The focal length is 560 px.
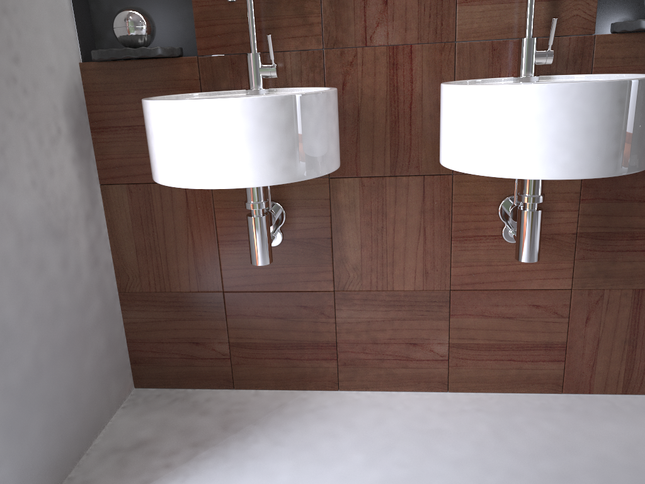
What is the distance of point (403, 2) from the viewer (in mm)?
1310

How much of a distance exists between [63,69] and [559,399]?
5.12 ft

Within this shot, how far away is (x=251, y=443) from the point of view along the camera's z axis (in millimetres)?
1436

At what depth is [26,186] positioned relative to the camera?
121cm

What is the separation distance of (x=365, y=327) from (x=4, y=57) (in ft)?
3.54

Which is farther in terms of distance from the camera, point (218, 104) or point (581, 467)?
point (581, 467)

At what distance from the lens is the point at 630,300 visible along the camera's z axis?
1472 millimetres

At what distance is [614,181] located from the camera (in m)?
1.38

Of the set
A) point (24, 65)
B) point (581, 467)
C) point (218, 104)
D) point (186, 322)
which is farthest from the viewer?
point (186, 322)

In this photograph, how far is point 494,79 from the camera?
51.8 inches

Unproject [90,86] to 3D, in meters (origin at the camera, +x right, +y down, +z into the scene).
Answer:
(-0.60, -0.40, 1.44)

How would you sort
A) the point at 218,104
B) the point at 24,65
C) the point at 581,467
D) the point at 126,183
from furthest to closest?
the point at 126,183
the point at 581,467
the point at 24,65
the point at 218,104

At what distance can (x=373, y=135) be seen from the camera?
4.62 ft

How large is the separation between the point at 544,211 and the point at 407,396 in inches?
25.1

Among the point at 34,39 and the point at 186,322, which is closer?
the point at 34,39

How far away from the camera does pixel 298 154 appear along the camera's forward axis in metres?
1.08

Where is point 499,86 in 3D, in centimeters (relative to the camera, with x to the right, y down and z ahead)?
(31, -28, 99)

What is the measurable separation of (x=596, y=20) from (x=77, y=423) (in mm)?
1635

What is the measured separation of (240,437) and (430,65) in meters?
1.06

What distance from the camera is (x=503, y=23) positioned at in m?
1.30

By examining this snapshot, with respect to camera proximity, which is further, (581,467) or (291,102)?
(581,467)

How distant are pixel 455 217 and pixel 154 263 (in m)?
0.84

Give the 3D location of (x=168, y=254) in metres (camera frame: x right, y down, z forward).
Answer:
(-0.43, 0.03, 1.57)
